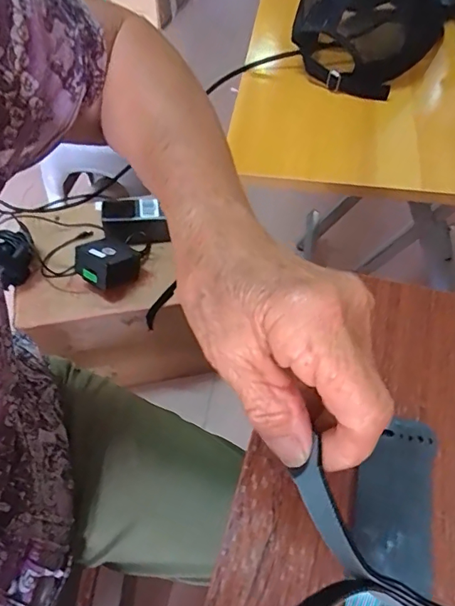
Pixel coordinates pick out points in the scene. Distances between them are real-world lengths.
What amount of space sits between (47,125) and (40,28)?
1.85 inches

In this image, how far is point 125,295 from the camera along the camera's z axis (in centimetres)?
75.4

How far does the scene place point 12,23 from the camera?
236mm

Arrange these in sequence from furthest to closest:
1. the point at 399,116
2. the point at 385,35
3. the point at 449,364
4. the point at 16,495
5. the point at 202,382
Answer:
the point at 202,382
the point at 385,35
the point at 399,116
the point at 449,364
the point at 16,495

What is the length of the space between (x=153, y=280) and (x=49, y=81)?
21.06 inches

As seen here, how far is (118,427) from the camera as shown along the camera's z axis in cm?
38.1

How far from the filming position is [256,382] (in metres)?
0.172

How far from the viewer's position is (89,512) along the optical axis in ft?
1.171

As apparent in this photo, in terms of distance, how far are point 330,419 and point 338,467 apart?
23 mm

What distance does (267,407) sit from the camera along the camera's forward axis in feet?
0.577

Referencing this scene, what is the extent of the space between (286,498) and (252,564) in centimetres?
4.5

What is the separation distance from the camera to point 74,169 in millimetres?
981

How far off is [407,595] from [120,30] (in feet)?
1.090

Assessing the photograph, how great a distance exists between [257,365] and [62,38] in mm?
208

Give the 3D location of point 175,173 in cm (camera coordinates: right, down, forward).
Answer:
(-2.4, -5.9, 22.8)

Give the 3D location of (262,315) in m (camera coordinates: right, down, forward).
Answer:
(0.013, 0.006, 0.161)

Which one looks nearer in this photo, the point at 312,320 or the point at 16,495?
the point at 312,320

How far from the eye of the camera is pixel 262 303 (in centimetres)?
16.2

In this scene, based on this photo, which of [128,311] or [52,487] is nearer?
[52,487]

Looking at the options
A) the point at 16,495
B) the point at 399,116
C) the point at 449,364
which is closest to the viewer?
the point at 16,495

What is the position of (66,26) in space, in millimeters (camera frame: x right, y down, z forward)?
(-84, -141, 263)

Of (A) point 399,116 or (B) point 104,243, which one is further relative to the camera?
(B) point 104,243

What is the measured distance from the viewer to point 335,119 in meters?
0.627
